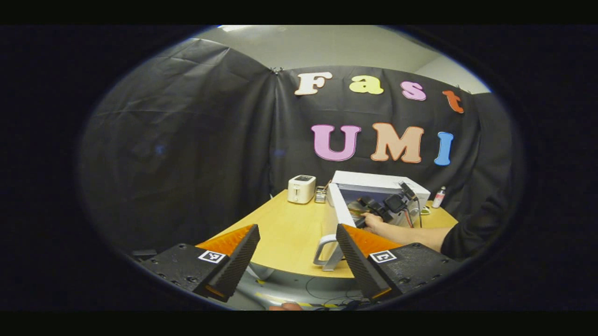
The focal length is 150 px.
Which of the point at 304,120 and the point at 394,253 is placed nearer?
the point at 394,253

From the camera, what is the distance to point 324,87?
81.3cm

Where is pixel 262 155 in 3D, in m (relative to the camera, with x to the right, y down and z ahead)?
(-0.257, -0.127, 0.990)

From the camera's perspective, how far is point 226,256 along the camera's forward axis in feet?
0.235

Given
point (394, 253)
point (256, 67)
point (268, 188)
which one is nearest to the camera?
point (394, 253)

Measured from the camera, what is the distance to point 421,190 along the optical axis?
1.435 feet

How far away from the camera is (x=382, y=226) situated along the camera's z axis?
1.022 ft

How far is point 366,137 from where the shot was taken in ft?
2.768

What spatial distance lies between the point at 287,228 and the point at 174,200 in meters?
0.548

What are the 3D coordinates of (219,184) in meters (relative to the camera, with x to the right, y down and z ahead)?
(-0.436, 0.075, 0.722)

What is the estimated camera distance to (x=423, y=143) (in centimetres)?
69.5

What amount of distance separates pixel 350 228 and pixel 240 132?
2.751 feet

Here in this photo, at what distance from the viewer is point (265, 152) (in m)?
1.022

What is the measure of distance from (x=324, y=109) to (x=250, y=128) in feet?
1.595

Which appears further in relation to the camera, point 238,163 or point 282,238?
point 238,163

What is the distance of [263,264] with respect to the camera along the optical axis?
1.204 ft

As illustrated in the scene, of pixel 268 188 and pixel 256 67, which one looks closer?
pixel 256 67

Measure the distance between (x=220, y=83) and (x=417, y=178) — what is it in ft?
4.439

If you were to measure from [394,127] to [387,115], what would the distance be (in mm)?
92

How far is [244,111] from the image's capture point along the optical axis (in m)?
0.777

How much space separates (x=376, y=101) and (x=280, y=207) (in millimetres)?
958

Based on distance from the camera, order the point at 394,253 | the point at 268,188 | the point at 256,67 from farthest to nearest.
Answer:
the point at 268,188, the point at 256,67, the point at 394,253

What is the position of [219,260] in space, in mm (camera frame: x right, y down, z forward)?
(-48, 60, 65)
